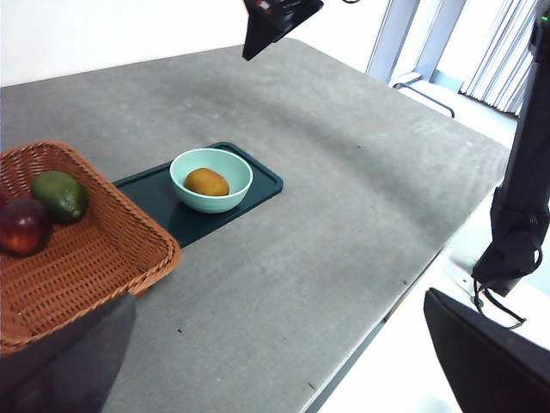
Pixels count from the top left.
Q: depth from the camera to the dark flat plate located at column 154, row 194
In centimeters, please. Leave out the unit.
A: 60.2
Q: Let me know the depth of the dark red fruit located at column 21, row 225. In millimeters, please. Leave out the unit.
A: 435
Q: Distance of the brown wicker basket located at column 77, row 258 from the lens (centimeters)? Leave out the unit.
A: 47.7
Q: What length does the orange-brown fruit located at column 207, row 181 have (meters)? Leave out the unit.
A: 0.065
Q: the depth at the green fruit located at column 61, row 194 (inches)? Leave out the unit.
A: 19.0
